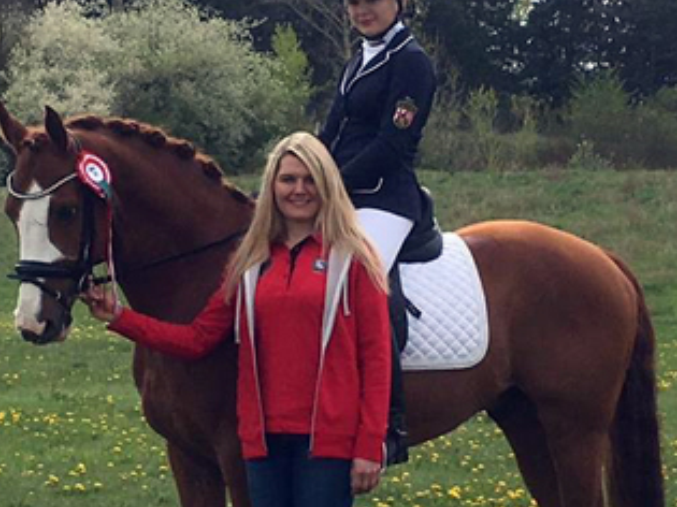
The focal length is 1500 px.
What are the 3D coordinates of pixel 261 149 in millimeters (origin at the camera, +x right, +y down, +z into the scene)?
(-3010, -4047, 58440)

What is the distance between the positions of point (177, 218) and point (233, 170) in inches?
1904

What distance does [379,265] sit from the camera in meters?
6.38

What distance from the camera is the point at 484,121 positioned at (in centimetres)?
5584

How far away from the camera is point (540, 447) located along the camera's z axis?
819 cm

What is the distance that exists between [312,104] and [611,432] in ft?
185

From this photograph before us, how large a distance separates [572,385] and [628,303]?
2.25ft

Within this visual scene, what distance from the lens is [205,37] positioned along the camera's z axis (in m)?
60.3

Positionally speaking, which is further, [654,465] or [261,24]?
[261,24]

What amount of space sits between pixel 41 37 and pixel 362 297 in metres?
55.0

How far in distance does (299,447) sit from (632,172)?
40155 millimetres

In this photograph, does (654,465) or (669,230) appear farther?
(669,230)

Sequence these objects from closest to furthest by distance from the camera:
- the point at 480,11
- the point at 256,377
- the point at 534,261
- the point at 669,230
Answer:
the point at 256,377 → the point at 534,261 → the point at 669,230 → the point at 480,11

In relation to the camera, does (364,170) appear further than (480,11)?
No

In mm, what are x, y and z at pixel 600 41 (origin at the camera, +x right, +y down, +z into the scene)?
(12017, -9691, 69284)

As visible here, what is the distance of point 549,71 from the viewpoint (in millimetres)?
68194

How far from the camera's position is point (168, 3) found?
63734 millimetres

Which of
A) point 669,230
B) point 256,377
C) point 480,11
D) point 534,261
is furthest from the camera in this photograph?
point 480,11

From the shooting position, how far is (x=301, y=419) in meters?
6.30

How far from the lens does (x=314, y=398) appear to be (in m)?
6.29

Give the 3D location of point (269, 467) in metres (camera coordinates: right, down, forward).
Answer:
(-0.29, 0.91, 6.38)

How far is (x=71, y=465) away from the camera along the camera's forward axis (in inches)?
588

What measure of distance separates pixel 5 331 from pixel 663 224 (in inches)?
772
